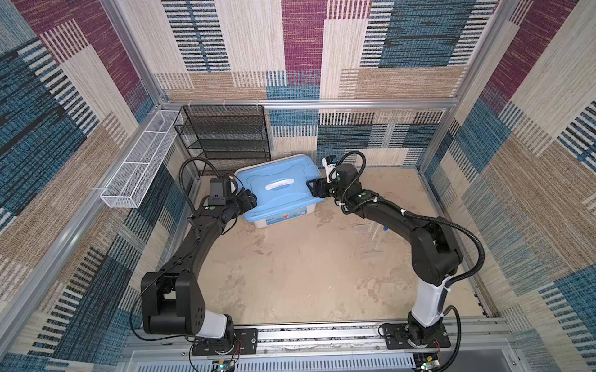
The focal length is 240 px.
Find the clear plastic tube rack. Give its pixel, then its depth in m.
(369, 241), 0.971 m
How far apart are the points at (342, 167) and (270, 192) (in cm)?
31.1
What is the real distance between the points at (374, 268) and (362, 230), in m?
0.16
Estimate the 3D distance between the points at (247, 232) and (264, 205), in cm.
20.6
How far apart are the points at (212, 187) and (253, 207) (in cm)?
17.8
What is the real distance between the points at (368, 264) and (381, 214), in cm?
35.9
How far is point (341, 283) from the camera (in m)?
0.86
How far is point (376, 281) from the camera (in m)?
0.86
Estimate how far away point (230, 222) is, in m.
1.03
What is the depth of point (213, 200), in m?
0.66
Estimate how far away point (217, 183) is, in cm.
65.8
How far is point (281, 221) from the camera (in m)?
1.01
